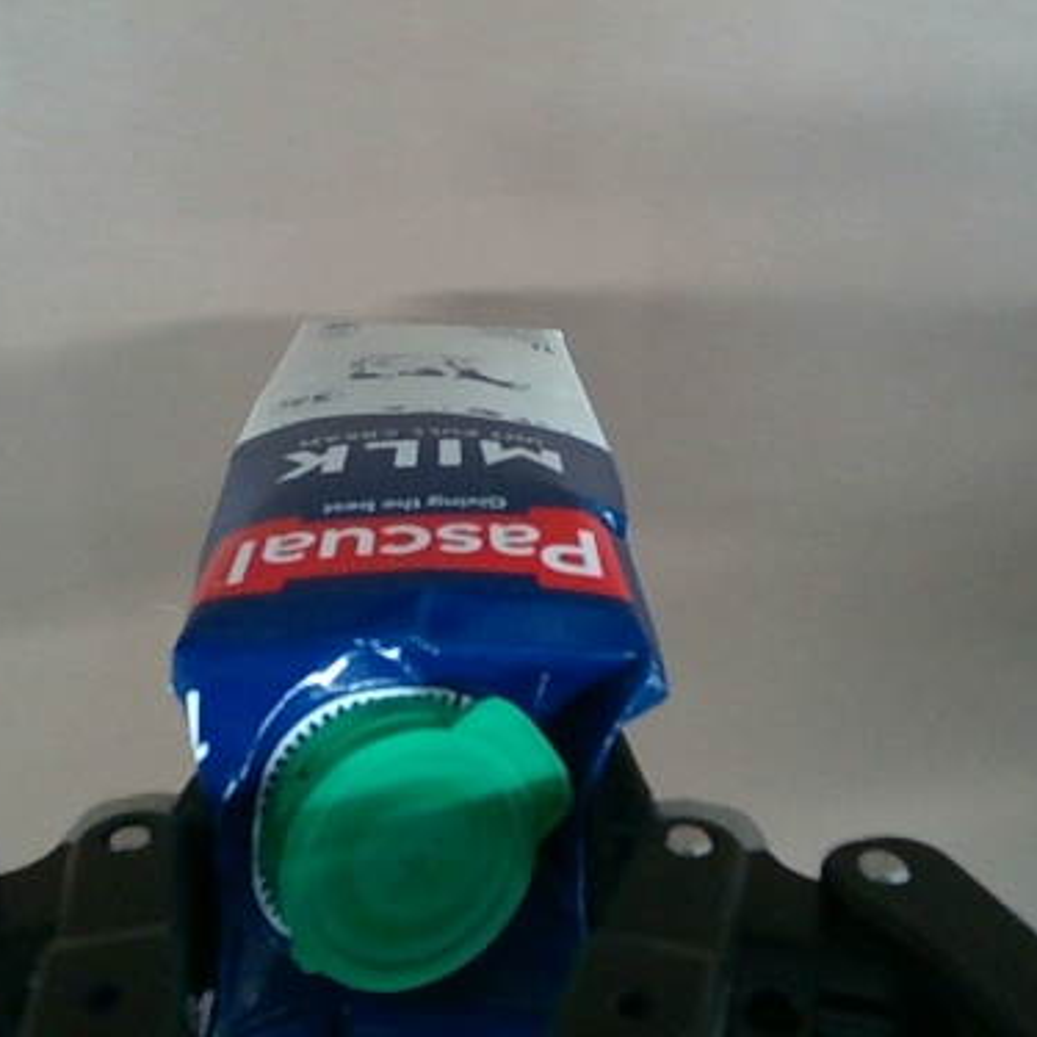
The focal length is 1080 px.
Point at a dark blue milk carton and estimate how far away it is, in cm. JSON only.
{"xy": [416, 656], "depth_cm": 12.4}
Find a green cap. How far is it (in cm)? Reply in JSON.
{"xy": [405, 822], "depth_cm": 11.7}
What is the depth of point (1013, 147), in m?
0.382
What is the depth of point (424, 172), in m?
0.365
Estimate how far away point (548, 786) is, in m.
0.123
